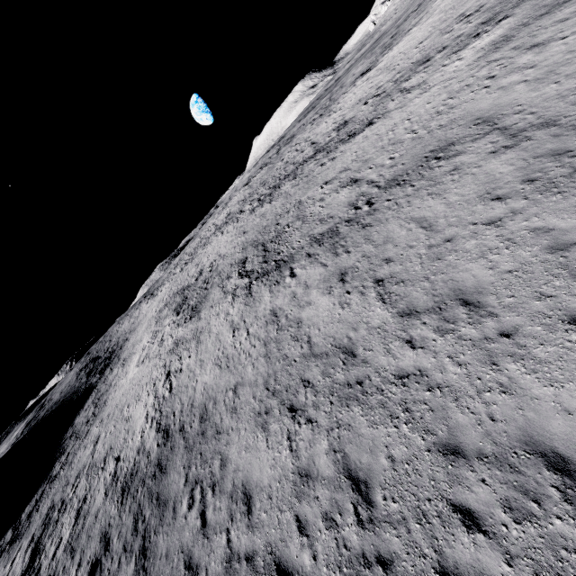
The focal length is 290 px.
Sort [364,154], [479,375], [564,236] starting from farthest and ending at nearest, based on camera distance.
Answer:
[364,154], [564,236], [479,375]

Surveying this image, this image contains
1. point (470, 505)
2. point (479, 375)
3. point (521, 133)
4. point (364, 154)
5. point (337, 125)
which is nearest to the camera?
point (470, 505)

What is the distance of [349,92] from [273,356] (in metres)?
39.0

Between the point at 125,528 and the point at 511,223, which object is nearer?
the point at 511,223

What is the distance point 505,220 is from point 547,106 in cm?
550

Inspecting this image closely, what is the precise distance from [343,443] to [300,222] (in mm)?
15748

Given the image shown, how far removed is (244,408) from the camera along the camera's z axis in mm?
12289

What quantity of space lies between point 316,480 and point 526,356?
6.23 m

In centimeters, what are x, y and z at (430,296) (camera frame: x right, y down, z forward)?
(459, 27, 926)

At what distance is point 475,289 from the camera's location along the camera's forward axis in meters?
8.36

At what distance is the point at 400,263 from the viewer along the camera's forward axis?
11117 mm

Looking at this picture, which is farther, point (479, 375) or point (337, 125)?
point (337, 125)

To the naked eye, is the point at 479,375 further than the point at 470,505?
Yes

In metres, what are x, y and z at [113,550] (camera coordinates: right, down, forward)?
(-7.50, 11.29, 12.40)

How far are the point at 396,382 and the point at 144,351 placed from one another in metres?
32.2

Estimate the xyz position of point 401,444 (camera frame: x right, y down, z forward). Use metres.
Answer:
(2.85, 3.91, 7.20)

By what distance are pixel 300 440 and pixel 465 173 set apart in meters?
11.9

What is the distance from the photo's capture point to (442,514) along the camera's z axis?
19.3 feet

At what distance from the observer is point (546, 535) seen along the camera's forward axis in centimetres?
484

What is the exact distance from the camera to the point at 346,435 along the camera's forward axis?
27.4 feet

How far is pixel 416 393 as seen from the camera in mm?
7715

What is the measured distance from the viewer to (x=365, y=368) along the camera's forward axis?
9297mm

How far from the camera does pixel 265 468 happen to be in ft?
31.4
